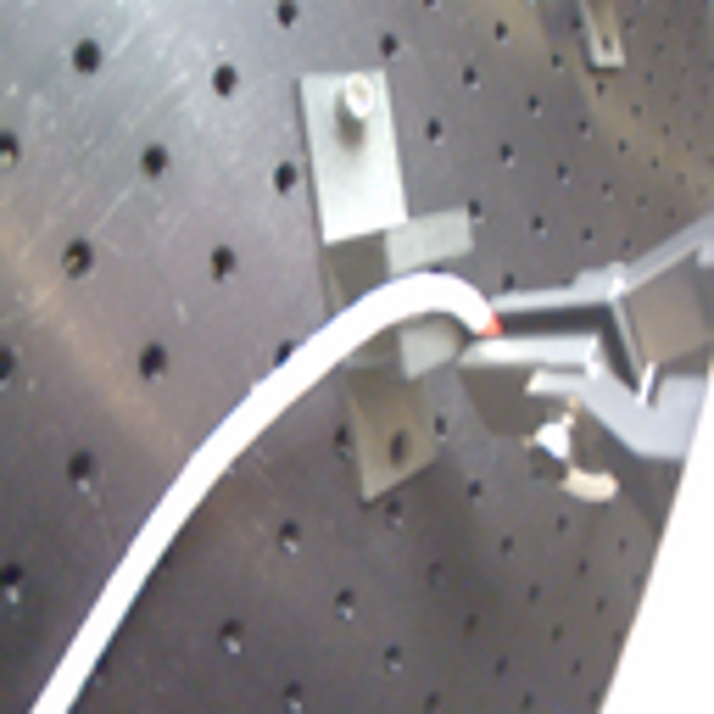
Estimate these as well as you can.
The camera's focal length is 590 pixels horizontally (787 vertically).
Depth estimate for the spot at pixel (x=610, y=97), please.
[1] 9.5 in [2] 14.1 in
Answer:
[1]
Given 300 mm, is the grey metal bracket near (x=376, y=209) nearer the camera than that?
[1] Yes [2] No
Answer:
[1]
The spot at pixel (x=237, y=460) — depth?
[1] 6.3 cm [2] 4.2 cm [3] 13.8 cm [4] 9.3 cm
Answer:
[3]
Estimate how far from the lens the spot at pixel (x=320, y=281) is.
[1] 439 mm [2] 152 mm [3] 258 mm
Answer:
[2]
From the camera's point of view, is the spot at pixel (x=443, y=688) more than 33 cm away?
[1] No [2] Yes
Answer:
[1]
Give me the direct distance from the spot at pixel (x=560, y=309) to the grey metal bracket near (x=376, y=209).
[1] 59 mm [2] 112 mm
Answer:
[1]
